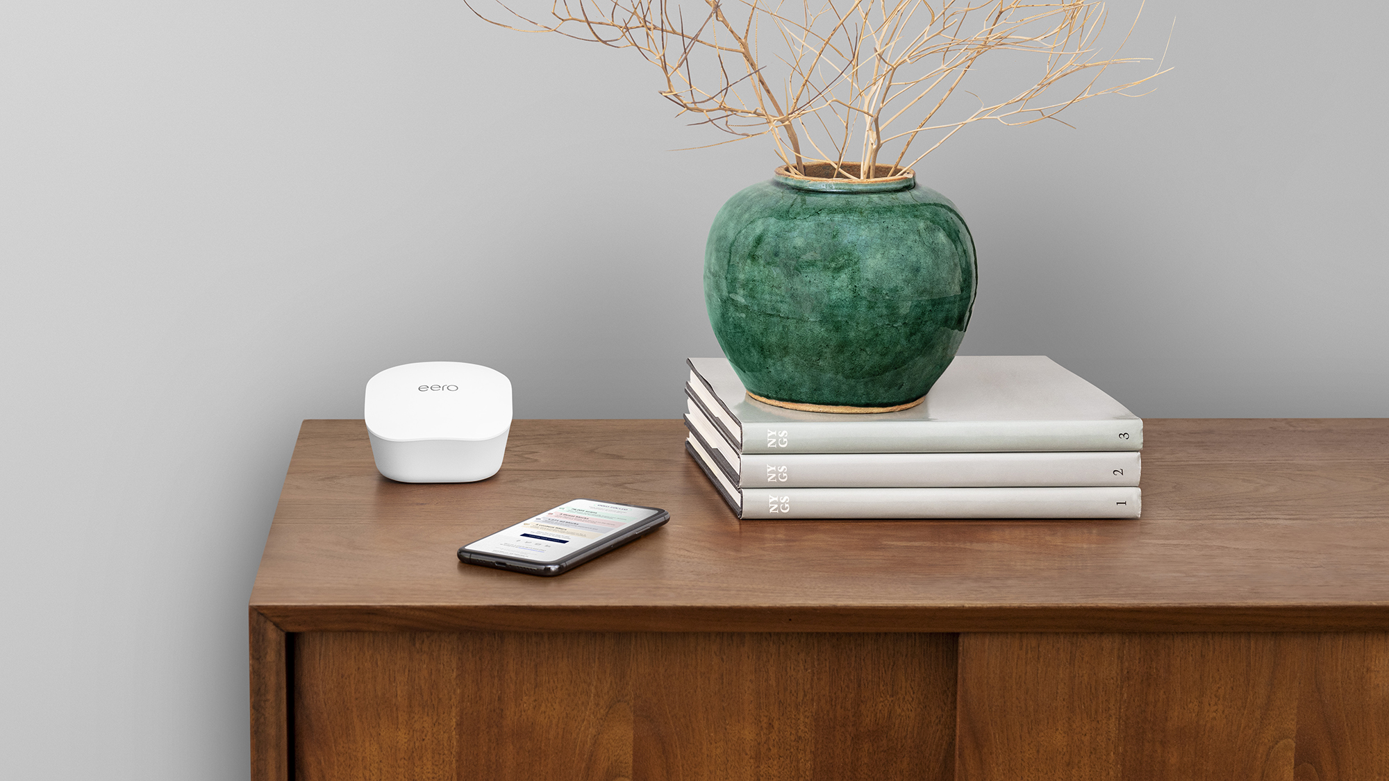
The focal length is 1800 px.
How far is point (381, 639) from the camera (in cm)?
108.0
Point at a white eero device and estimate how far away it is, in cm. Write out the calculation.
Position in the image: (437, 421)
Opposite edges: (367, 424), (510, 418)
Apparent size = √((510 − 367)² + (424 − 418)²) = 143 px
True size ≈ 10.0 cm
Distance from the camera = focal length × true size ÷ apparent size = 1800 × 10.0 ÷ 143 = 125.9 cm
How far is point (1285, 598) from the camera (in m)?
1.074
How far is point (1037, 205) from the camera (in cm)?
147.7
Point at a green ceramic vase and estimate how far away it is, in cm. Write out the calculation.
Position in the image: (837, 289)
Opposite edges: (704, 284), (971, 295)
Apparent size = √((971 − 704)² + (295 − 284)²) = 267 px
True size ≈ 17.9 cm
Distance from the camera = focal length × true size ÷ apparent size = 1800 × 17.9 ÷ 267 = 120.7 cm
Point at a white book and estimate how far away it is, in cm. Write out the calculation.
Position in the image: (914, 467)
Opposite edges: (705, 450), (1139, 471)
Apparent size = √((1139 − 705)² + (471 − 450)²) = 435 px
True size ≈ 28.9 cm
Distance from the camera = focal length × true size ÷ apparent size = 1800 × 28.9 ÷ 435 = 119.6 cm
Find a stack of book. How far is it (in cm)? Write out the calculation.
Position in the image: (922, 448)
Opposite edges: (685, 448), (1139, 448)
Apparent size = 1139 − 685 = 454 px
True size ≈ 30.3 cm
Distance from the camera = focal length × true size ÷ apparent size = 1800 × 30.3 ÷ 454 = 120.1 cm
